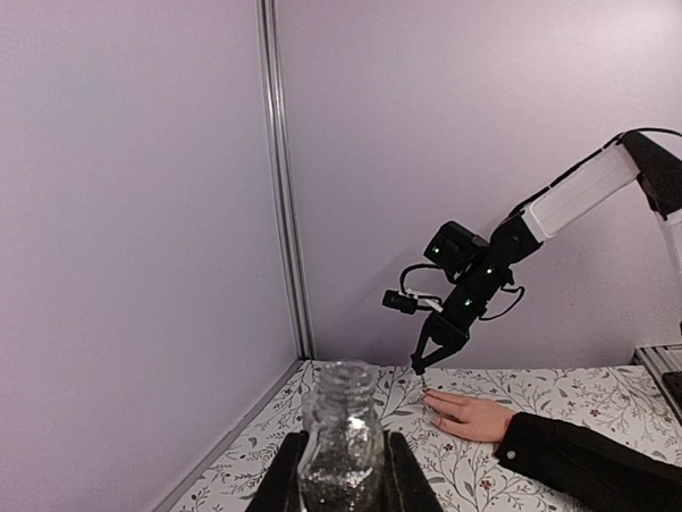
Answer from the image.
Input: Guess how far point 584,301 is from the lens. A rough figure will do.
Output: I'd estimate 65cm.
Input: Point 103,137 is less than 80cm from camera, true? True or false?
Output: True.
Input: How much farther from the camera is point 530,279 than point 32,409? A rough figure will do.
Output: Roughly 39cm.
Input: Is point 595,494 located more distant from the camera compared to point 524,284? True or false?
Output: False.
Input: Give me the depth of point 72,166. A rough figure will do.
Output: Approximately 34cm.
